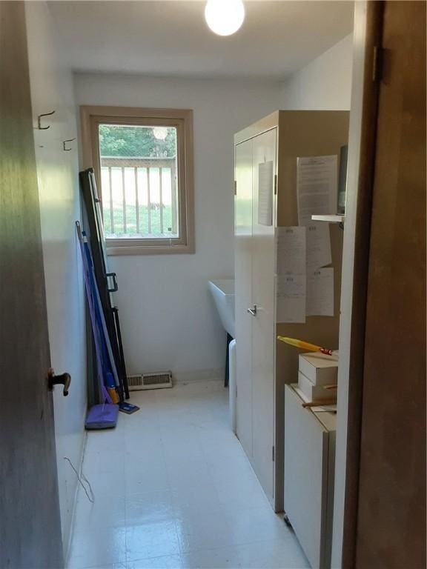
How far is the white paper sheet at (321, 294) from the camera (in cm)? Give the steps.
Edge pixels: (322, 267), (322, 316)
Actual span ~ 22.1 cm
Span in the image = 316 - 267 = 49 px
Focal length ~ 450 px
Depth = focal length * actual span / span in the image = 450 * 22.1 / 49 = 203.0 cm
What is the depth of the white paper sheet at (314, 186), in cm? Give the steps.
Edge pixels: (309, 156), (309, 223)
Actual span ~ 29.0 cm
Span in the image = 223 - 156 = 67 px
Depth = focal length * actual span / span in the image = 450 * 29.0 / 67 = 194.8 cm
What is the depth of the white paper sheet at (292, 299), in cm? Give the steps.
Edge pixels: (291, 275), (291, 323)
Actual span ~ 21.8 cm
Span in the image = 323 - 275 = 48 px
Depth = focal length * actual span / span in the image = 450 * 21.8 / 48 = 204.4 cm
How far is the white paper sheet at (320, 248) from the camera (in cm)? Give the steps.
Edge pixels: (316, 222), (319, 268)
Actual span ~ 20.4 cm
Span in the image = sqrt((319 - 316)**2 + (268 - 222)**2) = 46 px
Depth = focal length * actual span / span in the image = 450 * 20.4 / 46 = 199.6 cm
